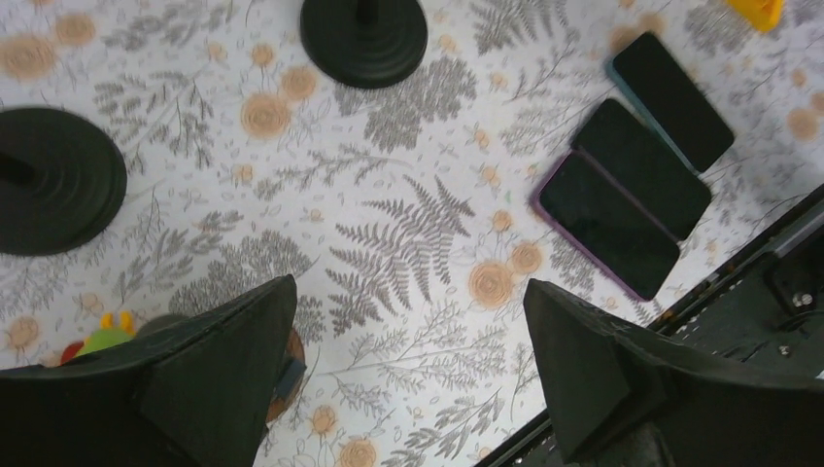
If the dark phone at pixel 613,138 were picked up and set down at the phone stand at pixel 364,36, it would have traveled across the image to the left.
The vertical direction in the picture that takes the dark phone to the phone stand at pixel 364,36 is up.
